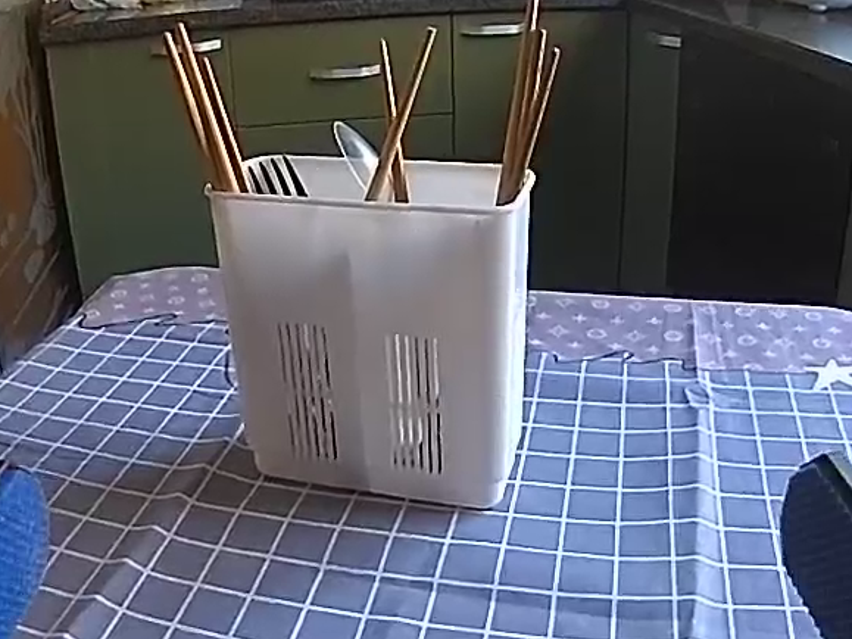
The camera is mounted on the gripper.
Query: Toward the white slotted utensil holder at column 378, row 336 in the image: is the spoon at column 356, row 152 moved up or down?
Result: down
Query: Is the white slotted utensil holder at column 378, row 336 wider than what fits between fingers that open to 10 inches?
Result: No.
